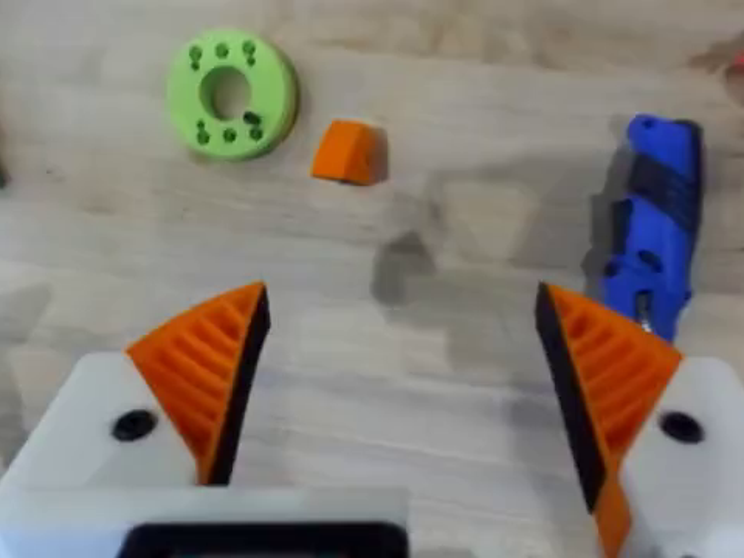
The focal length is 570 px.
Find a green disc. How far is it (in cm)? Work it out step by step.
Position in the image: (236, 138)
Edge pixels: (168, 94), (296, 94)
Span in pixels = 296 - 168 = 128 px
Physical span ≈ 9.0 cm
Distance from the camera = focal length · physical span / span in pixels = 570 · 9.0 / 128 = 40.1 cm
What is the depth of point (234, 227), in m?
0.417
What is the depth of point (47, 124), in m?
0.424
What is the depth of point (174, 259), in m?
0.425
